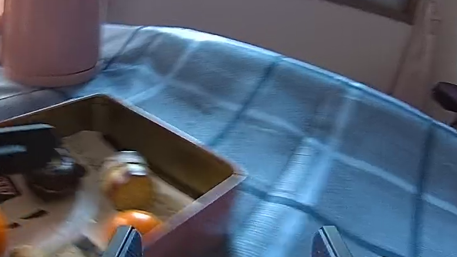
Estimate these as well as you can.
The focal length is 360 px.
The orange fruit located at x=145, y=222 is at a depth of 7.5 inches.
